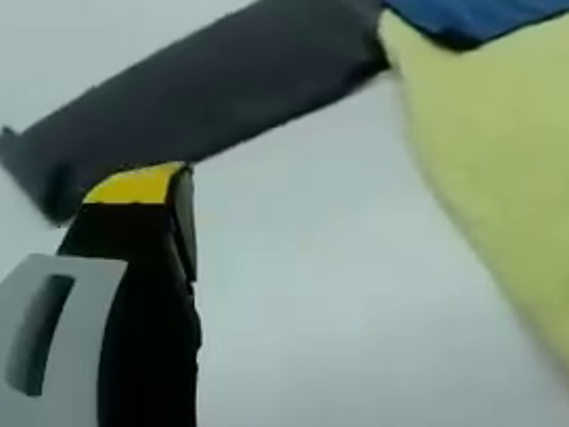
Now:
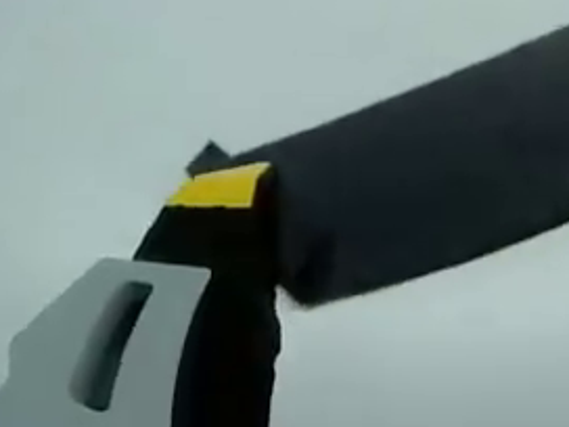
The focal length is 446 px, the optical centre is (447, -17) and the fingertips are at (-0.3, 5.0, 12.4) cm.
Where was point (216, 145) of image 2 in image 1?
[9, 128]
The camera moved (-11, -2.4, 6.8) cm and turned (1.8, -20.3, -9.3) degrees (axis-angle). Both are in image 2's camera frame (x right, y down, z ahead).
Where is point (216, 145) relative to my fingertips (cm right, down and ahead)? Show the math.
Same point in image 1: (9, 128)
Lens distortion: large, but it has little effect on this depth
Without the rotation = (9, 128) rotated by (-1.8, 20.3, 9.3) degrees = (231, 63)
Shift in y = 63 - 145 = -82 px
Pixels from centre = 63 - (-17) = 80 px
Depth = (focal length × move down - pixels from centre × move ahead) / shift = (446 × (-2.4) - 80 × 6.8) / (-82) = (-1070.4 - 544) / (-82) = -1614.4 / (-82) = 19.7 cm
Right of the camera ≈ -12.0 cm
Down from the camera ≈ 8.3 cm
From the fingertips = (right, down, depth) - fingertips = (-12.0, 8.3, 19.7) - (-0.3, 5.0, 12.4) = (-11.7, 3.3, 7.3) cm
If I closed now, would that point be between the fingertips? no
